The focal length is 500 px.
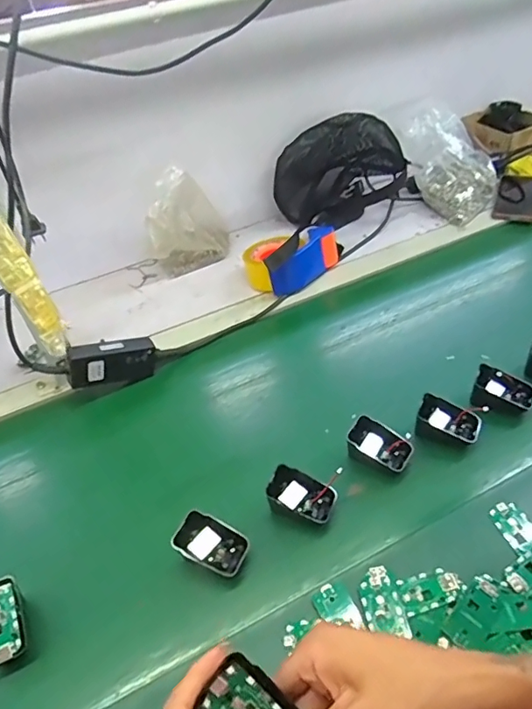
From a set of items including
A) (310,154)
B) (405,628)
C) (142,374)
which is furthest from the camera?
(310,154)

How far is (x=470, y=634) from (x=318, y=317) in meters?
0.546

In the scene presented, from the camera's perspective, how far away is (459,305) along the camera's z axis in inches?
30.18

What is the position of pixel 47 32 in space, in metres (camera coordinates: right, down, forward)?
(-0.314, -0.463, 0.726)

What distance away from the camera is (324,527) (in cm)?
52.8

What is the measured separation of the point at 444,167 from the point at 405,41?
73.4cm

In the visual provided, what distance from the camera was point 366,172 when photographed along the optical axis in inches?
39.80

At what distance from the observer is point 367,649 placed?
30.0cm

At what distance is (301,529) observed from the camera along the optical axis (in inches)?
20.93

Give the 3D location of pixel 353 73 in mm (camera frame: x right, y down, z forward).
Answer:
(284, -917, 1644)

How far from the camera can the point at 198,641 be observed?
1.502ft

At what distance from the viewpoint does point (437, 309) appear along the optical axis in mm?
761

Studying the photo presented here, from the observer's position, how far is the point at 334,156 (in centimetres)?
97.7

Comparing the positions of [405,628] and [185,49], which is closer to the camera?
[405,628]

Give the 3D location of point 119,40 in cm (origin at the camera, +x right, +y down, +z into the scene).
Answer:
(-22.0, -47.1, 75.6)

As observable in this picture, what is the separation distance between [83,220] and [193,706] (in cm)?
80.6

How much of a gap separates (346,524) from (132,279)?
58.9 cm

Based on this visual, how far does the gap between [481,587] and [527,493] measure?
0.412 ft

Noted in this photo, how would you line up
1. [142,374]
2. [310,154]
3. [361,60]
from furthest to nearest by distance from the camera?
1. [361,60]
2. [310,154]
3. [142,374]

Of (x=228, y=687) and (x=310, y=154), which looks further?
(x=310, y=154)

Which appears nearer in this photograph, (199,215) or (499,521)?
(499,521)

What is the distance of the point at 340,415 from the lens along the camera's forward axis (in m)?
0.826

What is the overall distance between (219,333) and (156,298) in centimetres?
15.4
